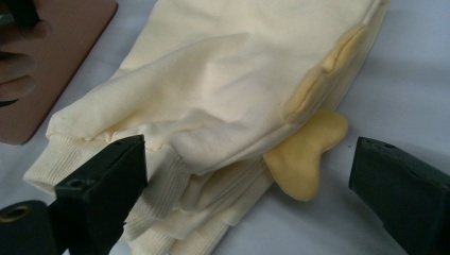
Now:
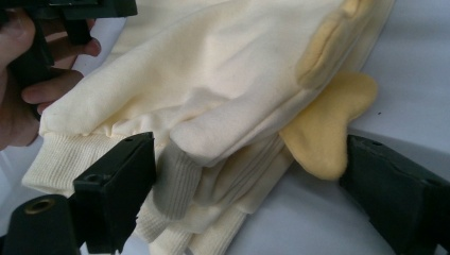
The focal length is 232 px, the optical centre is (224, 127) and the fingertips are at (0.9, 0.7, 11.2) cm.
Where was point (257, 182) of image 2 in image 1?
[241, 196]
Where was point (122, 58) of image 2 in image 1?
[130, 75]
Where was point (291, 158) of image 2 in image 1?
[271, 179]
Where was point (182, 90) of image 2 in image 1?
[180, 108]
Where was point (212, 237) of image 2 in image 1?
[195, 244]
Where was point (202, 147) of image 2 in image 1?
[198, 156]
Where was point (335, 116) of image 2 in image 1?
[312, 146]
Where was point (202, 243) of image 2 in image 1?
[184, 251]
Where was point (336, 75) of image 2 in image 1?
[316, 112]
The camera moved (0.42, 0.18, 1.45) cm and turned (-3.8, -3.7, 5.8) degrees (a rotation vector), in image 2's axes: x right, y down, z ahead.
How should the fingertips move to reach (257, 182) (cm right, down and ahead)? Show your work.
In image 1: (241, 196)
Lens distortion: small
With the camera's turn undone = (241, 196) rotated by (3.8, 3.7, -5.8) degrees = (262, 177)
Shift in x = 262 − 257 = 5 px, too small to triangulate
Depth ≈ 10.6 cm
Right of the camera = (x − centre x) × depth / focal length = (257 − 224) × 10.6 / 232 = 1.5 cm
Down from the camera = (y − centre y) × depth / focal length = (182 − 127) × 10.6 / 232 = 2.5 cm
From the fingertips = (right, down, depth) − fingertips = (1.5, 2.5, 10.6) − (0.9, 0.7, 11.2) = (0.6, 1.8, -0.6) cm
Between the fingers? maybe
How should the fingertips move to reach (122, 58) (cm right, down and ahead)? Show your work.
In image 1: (130, 75)
Lens distortion: small
With the camera's turn undone = (130, 75) rotated by (3.8, 3.7, -5.8) degrees = (140, 69)
Shift in x = 140 − 122 = 18 px
Pixels from centre = 140 − 224 = -84 px
Depth = (focal length × move right − pixels from centre × move ahead) / shift = (232 × 0.42 − (-84) × 1.45) / 18 = (97.44 − (-121.8)) / 18 = 219.24 / 18 = 12.2 cm
Right of the camera = (x − centre x) × depth / focal length = (122 − 224) × 12.2 / 232 = -5.4 cm
Down from the camera = (y − centre y) × depth / focal length = (58 − 127) × 12.2 / 232 = -3.6 cm
From the fingertips = (right, down, depth) − fingertips = (-5.4, -3.6, 12.2) − (0.9, 0.7, 11.2) = (-6.3, -4.3, 1.0) cm
Between the fingers? no
